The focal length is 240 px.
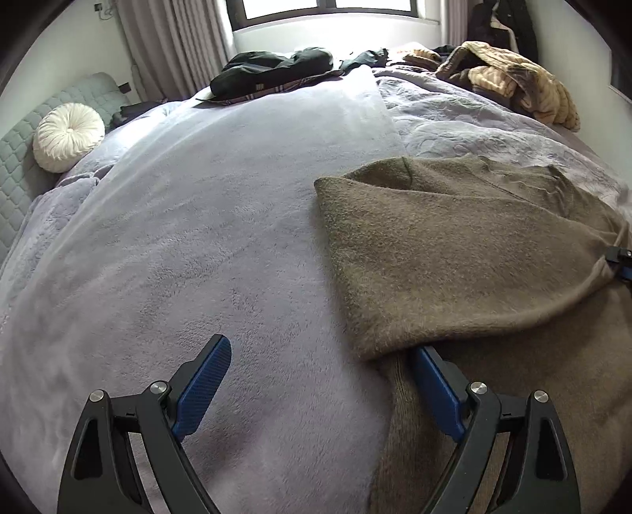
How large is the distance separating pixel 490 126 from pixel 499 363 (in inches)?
16.46

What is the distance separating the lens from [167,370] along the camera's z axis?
4.85 inches

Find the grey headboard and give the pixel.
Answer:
[17, 158]

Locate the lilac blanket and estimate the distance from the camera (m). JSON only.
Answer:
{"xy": [177, 256], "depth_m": 0.176}

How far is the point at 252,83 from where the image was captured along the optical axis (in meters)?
0.448

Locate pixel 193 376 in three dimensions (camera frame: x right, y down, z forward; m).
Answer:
(-0.047, 0.040, 0.076)

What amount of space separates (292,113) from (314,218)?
0.249m

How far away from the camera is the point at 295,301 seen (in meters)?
0.154

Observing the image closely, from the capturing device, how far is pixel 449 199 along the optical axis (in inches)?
7.00

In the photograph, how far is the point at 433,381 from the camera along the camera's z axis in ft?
0.270

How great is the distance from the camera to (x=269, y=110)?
1.123 ft

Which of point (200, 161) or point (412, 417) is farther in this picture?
point (200, 161)

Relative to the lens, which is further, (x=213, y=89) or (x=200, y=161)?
(x=213, y=89)

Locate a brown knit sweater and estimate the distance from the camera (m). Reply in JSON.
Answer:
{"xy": [454, 256], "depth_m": 0.144}

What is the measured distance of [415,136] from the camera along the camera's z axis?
27.0 cm

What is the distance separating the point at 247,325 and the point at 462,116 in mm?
473

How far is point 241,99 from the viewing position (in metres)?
0.467

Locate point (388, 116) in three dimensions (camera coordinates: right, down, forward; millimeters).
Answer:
(111, -241, 318)

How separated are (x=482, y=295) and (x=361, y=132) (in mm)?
258

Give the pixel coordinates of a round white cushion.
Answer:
[66, 136]
